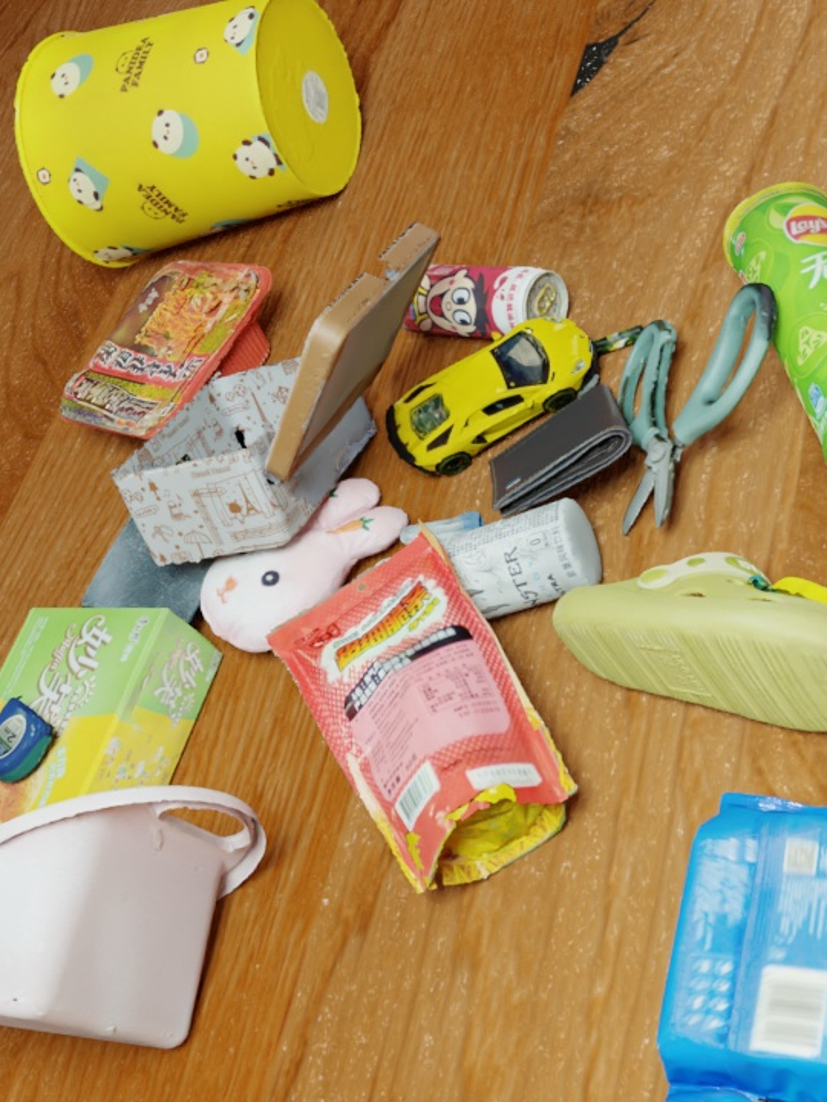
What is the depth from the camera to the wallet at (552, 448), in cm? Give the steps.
Edge pixels: (493, 504), (621, 410)
Physical size across the view ≈ 10.3 cm
Apparent size = √((621 − 493)² + (504 − 410)²) = 159 px
Focal length ≈ 1410 px
Distance from the camera = focal length × physical size ÷ apparent size = 1410 × 10.3 ÷ 159 = 91.3 cm
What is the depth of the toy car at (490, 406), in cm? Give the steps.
Edge pixels: (396, 452), (586, 334)
Physical size across the view ≈ 15.7 cm
Apparent size = √((586 − 396)² + (452 − 334)²) = 224 px
Distance from the camera = focal length × physical size ÷ apparent size = 1410 × 15.7 ÷ 224 = 98.8 cm
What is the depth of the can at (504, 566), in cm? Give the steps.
Edge pixels: (454, 570), (595, 534)
Physical size across the view ≈ 9.2 cm
Apparent size = √((595 − 454)² + (570 − 534)²) = 146 px
Distance from the camera = focal length × physical size ÷ apparent size = 1410 × 9.2 ÷ 146 = 88.8 cm
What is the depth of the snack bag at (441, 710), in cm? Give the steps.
Edge pixels: (347, 583), (512, 861)
Physical size across the view ≈ 18.9 cm
Apparent size = √((512 − 347)² + (861 − 583)²) = 323 px
Distance from the camera = focal length × physical size ÷ apparent size = 1410 × 18.9 ÷ 323 = 82.5 cm
